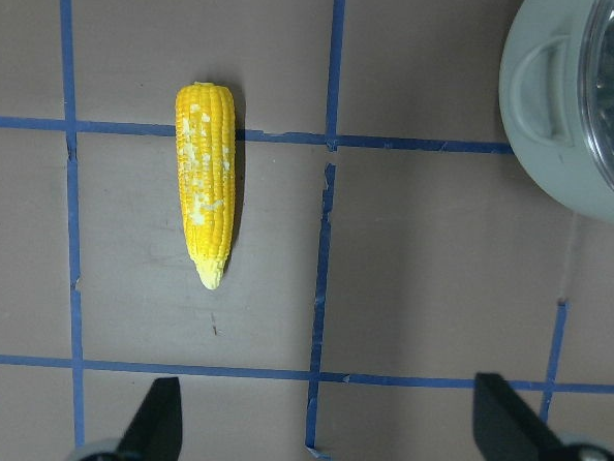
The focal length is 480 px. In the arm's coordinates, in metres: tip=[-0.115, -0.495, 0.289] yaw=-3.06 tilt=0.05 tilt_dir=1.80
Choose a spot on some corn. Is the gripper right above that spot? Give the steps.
Corn: pixel (207, 182)
Going straight down, the gripper lands at: (299, 224)
Error right in the image ≈ -0.077 m
Error up in the image ≈ 0.046 m
Image right, in the arm's axes = (cos(yaw), sin(yaw)) = (cos(-3.06), sin(-3.06)) = (-0.997, -0.082)
Image up, in the arm's axes = (-sin(yaw), cos(yaw)) = (0.082, -0.997)
Move = error right × image right + error up × image up = -0.077 × (-0.997, -0.082) + 0.046 × (0.082, -0.997) = (0.081, -0.040) m
New position = tip + move = (-0.115, -0.495) + (0.081, -0.040) = (-0.034, -0.535) m
Length of the move = √(0.081² + (-0.040)²) = 0.090 m
Lined up (within 0.02 m)? 0.090 ≥ 0.02, so no
